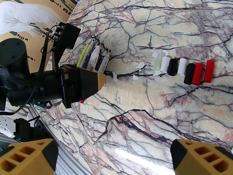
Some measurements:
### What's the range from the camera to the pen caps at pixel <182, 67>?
The depth is 231 mm.

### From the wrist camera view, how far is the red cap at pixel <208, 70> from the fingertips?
Around 197 mm to the red cap at pixel <208, 70>.

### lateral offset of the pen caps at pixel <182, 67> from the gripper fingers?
122 mm to the right, approximately.

